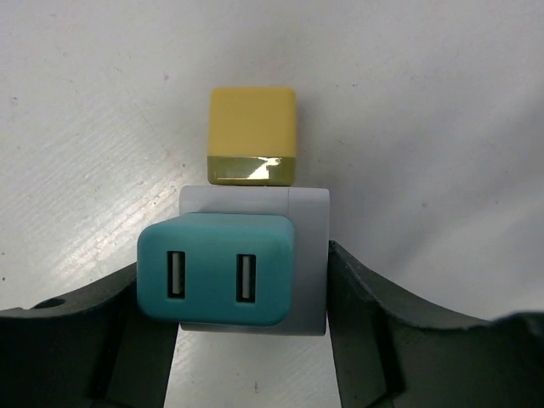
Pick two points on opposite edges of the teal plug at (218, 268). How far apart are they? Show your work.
Real size ≈ 4.3 cm
Edges: (137, 266), (293, 271)
Size in pixels = √((293 - 137)² + (271 - 266)²) = 156 px
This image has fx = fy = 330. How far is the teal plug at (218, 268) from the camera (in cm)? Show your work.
Depth = focal length · real size / size in pixels = 330 · 4.3 / 156 = 9.1 cm
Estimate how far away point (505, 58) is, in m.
0.193
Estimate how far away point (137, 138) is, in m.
0.183
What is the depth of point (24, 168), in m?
0.181
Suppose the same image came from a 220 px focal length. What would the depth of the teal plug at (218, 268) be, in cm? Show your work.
Depth = focal length · real size / size in pixels = 220 · 4.3 / 156 = 6.1 cm
